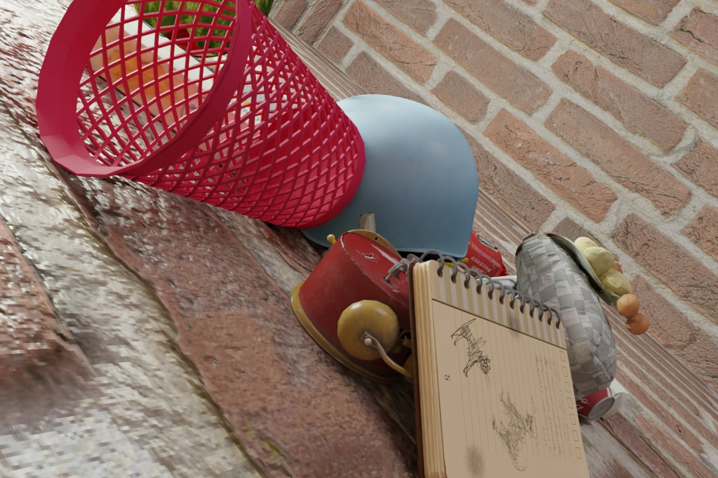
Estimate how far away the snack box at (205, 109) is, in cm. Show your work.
Endpoints: (247, 0), (79, 173)
Physical size: about 26.4 cm
Size in pixels = sqrt((247 - 79)^2 + (173 - 0)^2) = 241 px
Focal length: about 610 px
Depth = focal length * physical size / size in pixels = 610 * 26.4 / 241 = 66.8 cm
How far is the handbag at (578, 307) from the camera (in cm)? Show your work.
Endpoints: (530, 234), (610, 383)
Physical size: about 18.5 cm
Size in pixels = sqrt((610 - 530)^2 + (383 - 234)^2) = 169 px
Depth = focal length * physical size / size in pixels = 610 * 18.5 / 169 = 66.8 cm
